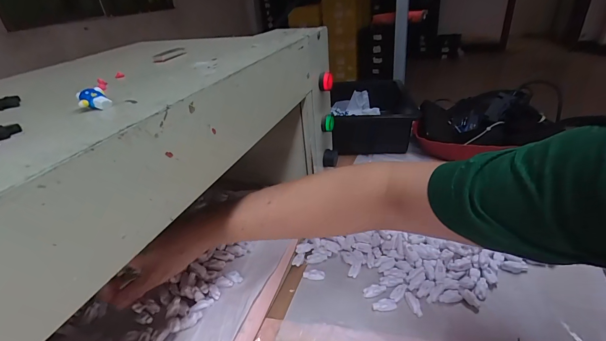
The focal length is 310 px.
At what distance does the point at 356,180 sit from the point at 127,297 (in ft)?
0.93

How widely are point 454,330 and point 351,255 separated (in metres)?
0.15

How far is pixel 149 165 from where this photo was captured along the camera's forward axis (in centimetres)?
19.1

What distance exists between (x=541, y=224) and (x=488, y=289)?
0.20 meters

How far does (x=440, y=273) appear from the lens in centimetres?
40.4

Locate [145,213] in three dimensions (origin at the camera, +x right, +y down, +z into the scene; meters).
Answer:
(-0.096, 0.027, 0.192)

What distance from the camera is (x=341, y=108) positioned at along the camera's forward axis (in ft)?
3.17

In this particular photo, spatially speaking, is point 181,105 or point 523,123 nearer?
point 181,105

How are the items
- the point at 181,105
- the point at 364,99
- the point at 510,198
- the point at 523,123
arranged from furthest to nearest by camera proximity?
1. the point at 364,99
2. the point at 523,123
3. the point at 510,198
4. the point at 181,105

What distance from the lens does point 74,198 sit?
151 millimetres

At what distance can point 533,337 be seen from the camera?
33.5cm

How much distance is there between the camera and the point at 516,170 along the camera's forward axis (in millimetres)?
238

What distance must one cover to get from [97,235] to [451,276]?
0.39m

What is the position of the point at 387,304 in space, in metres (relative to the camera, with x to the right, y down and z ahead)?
(0.100, 0.160, 0.374)

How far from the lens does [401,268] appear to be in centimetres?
42.0

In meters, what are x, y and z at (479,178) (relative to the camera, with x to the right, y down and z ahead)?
(0.145, 0.007, 0.259)

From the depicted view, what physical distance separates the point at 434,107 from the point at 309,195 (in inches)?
23.93

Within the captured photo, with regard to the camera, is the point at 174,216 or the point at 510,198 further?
the point at 510,198

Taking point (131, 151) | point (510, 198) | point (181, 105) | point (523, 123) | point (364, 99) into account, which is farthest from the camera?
point (364, 99)

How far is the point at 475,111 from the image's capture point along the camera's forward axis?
2.511ft

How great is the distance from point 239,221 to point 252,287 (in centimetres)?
10.7

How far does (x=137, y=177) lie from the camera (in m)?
0.18

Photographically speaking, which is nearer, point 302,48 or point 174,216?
point 174,216
